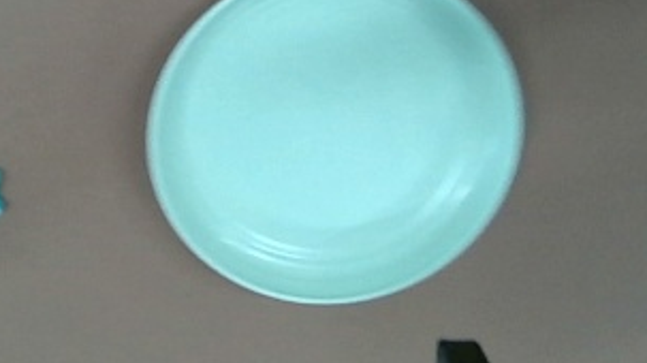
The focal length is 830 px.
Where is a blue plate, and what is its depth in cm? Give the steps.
Location: (336, 109)
Endpoints: (148, 131), (522, 131)
Span in pixels = 522 - 148 = 374 px
Physical span ≈ 20.0 cm
Depth = focal length × physical span / span in pixels = 830 × 20.0 / 374 = 44.4 cm
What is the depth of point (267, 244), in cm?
47.5
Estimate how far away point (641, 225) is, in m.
0.492
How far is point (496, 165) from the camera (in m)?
0.455
